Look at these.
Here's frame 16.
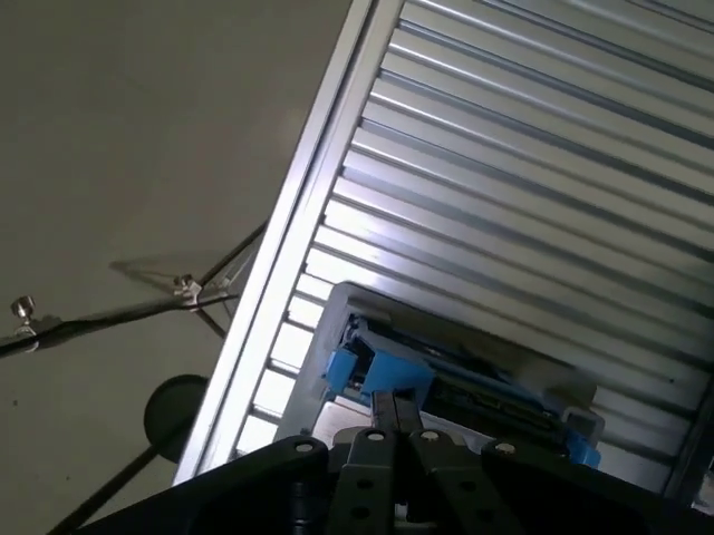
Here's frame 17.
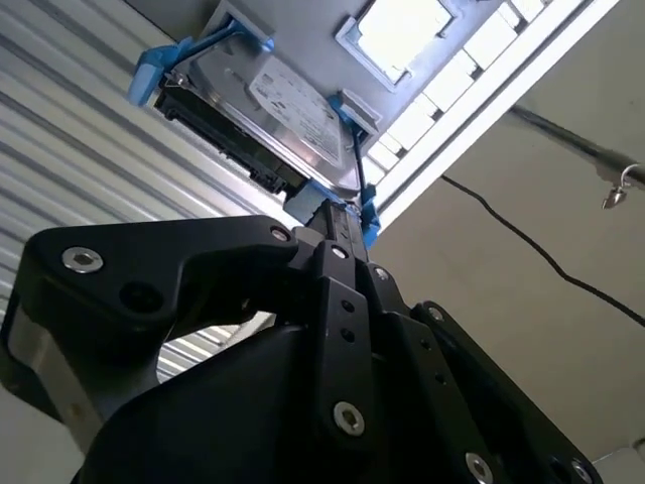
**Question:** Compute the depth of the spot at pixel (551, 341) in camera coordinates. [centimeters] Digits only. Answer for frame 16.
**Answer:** 34.5

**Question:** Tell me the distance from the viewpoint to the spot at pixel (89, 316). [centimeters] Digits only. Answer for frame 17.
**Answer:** 6.5

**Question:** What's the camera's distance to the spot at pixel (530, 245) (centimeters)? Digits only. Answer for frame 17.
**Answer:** 141.5

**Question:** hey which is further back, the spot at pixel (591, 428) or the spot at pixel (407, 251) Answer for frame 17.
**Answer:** spot at pixel (591, 428)

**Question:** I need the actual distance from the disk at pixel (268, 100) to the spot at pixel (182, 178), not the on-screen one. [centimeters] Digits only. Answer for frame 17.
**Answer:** 17.5

